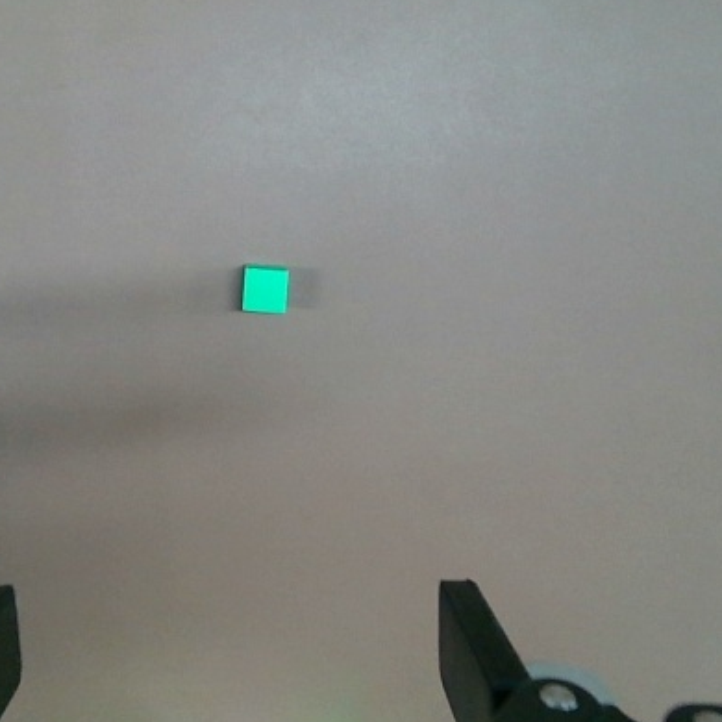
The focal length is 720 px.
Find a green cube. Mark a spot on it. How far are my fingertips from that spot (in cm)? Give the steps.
Where the fingertips would meet: pixel (229, 595), depth ≈ 16.4 cm
Green cube: pixel (265, 284), depth ≈ 57.5 cm
Forward = object depth - fingertip depth = 57.5 - 16.4 = 41.1 cm
Right of the fingertips ≈ 0.2 cm
Down from the fingertips ≈ -10.0 cm
Total distance = sqrt(forward^2 + right^2 + down^2) = sqrt(41.1^2 + 0.2^2 + (-10.0)^2) = 42.3 cm
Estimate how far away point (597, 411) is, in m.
0.638
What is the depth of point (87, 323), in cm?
61.0
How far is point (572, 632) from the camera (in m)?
0.685
